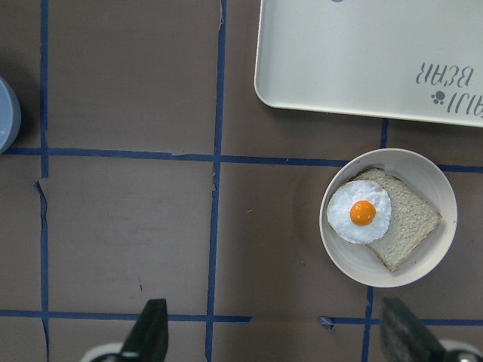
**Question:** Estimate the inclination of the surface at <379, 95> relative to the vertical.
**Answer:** 90 deg

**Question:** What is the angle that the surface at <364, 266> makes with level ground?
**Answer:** 24 deg

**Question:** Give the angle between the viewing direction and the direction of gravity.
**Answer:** 6 deg

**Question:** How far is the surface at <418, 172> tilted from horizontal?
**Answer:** 38 deg

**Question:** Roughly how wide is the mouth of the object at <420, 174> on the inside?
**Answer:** 190 millimeters

